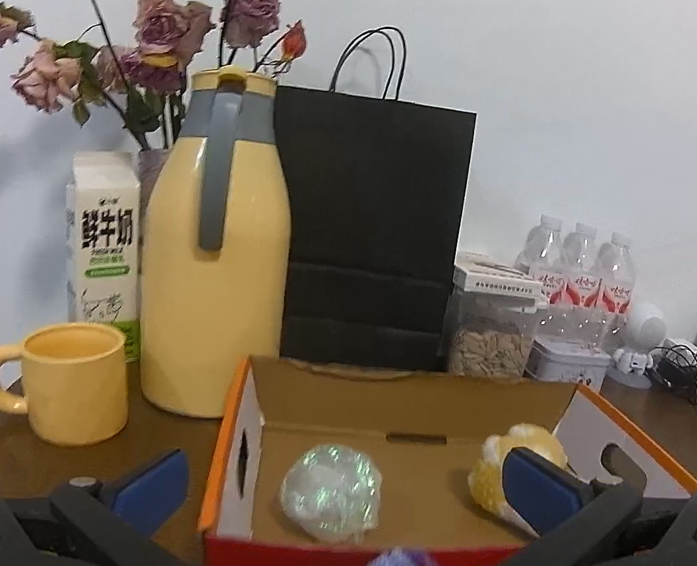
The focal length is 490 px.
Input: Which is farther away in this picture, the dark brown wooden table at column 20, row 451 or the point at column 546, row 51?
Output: point at column 546, row 51
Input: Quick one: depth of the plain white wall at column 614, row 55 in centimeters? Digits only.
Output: 62.9
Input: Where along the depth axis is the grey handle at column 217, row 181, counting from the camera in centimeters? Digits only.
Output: 35.4
